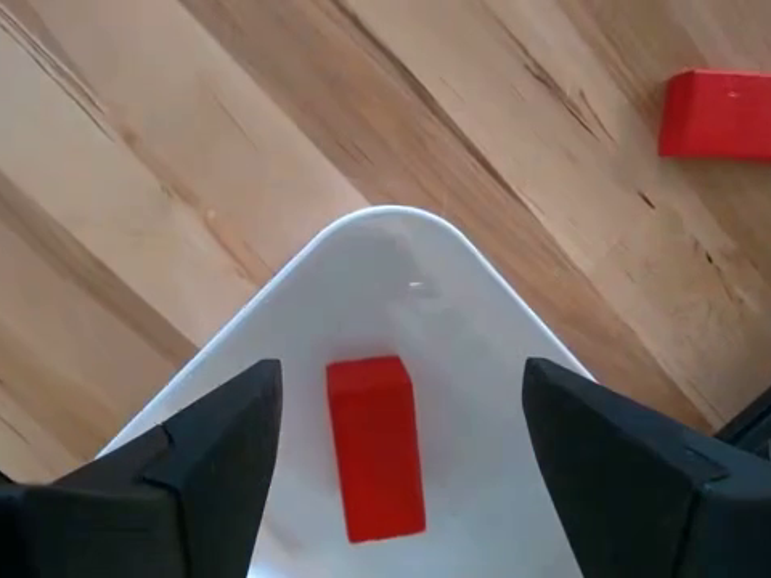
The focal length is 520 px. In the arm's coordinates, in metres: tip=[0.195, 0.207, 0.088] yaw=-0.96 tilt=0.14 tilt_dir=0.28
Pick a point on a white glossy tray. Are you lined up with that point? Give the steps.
White glossy tray: at (395, 275)
Going straight down, the gripper lands at: (374, 280)
Gap right in the picture ≈ 0.009 m
Gap up in the picture ≈ 0.002 m
Picture right, in the arm's axes = (cos(yaw), sin(yaw)) = (cos(-0.96), sin(-0.96)) = (0.574, -0.819)
Picture up, in the arm's axes = (-sin(yaw), cos(yaw)) = (0.819, 0.574)
Move = gap right * picture right + gap up * picture up = 0.009 * (0.574, -0.819) + 0.002 * (0.819, 0.574) = (0.007, -0.006) m
New position = tip + move = (0.195, 0.207) + (0.007, -0.006) = (0.202, 0.201) m
Length of the move = sqrt(0.007^2 + (-0.006)^2) = 0.009 m
Lined up (within 0.02 m)? 0.009 < 0.02, so yes
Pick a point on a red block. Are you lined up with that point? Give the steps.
Red block: at (373, 442)
Going straight down, the gripper lands at: (374, 280)
Gap right in the picture ≈ -0.003 m
Gap up in the picture ≈ -0.048 m
Picture right, in the arm's axes = (cos(yaw), sin(yaw)) = (cos(-0.96), sin(-0.96)) = (0.574, -0.819)
Picture up, in the arm's axes = (-sin(yaw), cos(yaw)) = (0.819, 0.574)
Move = gap right * picture right + gap up * picture up = -0.003 * (0.574, -0.819) + (-0.048) * (0.819, 0.574) = (-0.041, -0.025) m
New position = tip + move = (0.195, 0.207) + (-0.041, -0.025) = (0.154, 0.182) m
Length of the move = sqrt((-0.041)^2 + (-0.025)^2) = 0.048 m
Lined up (within 0.02 m)? 0.048 >= 0.02, so no
